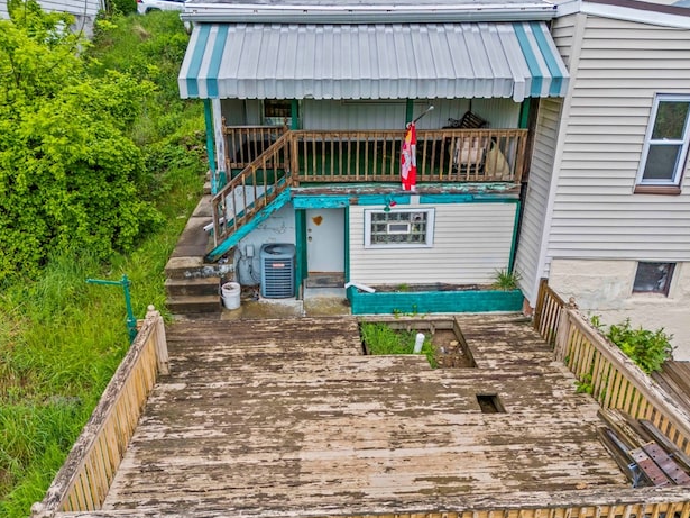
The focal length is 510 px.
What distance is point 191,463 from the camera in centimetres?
567

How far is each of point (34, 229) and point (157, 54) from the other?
12571mm

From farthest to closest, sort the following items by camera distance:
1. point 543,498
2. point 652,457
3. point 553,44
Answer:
1. point 553,44
2. point 652,457
3. point 543,498

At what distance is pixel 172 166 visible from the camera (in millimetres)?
13516

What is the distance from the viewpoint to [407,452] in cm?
584

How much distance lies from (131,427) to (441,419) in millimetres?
3728

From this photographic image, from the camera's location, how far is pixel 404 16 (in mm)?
8220

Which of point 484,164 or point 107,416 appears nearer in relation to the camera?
point 107,416

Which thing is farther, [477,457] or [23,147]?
[23,147]

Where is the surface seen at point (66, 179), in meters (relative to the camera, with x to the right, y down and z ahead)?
(-5.00, -1.43, 9.25)

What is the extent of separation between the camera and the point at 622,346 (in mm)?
8288

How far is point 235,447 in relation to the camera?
19.3 ft

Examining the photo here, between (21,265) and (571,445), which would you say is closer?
(571,445)

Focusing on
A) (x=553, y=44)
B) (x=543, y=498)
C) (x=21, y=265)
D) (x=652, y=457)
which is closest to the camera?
(x=543, y=498)

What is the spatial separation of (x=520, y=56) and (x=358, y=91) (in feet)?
8.28

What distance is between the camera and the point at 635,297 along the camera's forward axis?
8563 mm

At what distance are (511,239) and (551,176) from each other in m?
1.55

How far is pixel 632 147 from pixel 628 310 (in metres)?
2.77

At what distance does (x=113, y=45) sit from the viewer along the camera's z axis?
65.4ft

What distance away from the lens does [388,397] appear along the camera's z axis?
6799mm

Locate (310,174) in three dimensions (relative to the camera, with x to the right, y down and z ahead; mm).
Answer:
(-614, -1486, 9059)

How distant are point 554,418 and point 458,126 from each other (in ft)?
20.1

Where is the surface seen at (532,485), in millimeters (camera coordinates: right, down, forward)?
(1985, 2401, 5402)
